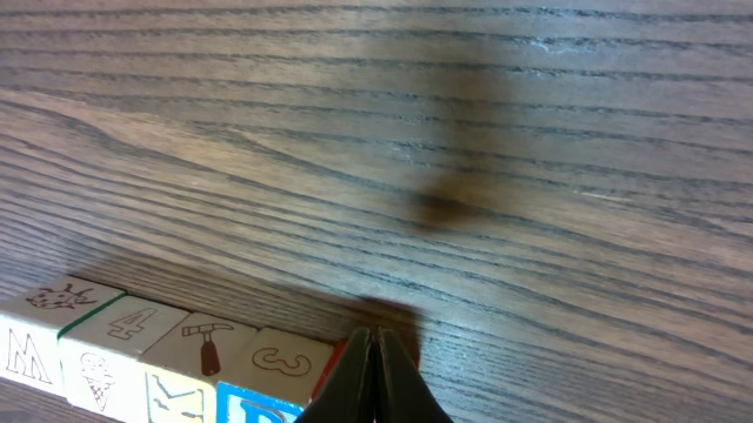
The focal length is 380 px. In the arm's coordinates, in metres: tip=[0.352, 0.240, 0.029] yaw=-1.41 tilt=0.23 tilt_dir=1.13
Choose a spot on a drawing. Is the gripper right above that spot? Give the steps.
Drawing: at (210, 357)
Where the gripper would land: (393, 283)
Offset right in the picture ~ -0.060 m
Offset up in the picture ~ -0.025 m
Picture right, in the arm's axes = (cos(yaw), sin(yaw)) = (cos(-1.41), sin(-1.41)) = (0.160, -0.987)
Picture up, in the arm's axes = (-sin(yaw), cos(yaw)) = (0.987, 0.160)
Move = offset right * picture right + offset up * picture up = -0.060 * (0.160, -0.987) + (-0.025) * (0.987, 0.160) = (-0.034, 0.055) m
Goal = tip + move = (0.352, 0.240) + (-0.034, 0.055) = (0.318, 0.295) m
Length of the move = sqrt((-0.034)**2 + 0.055**2) = 0.065 m
Lined up (within 0.02 m)? 0.065 >= 0.02, so no
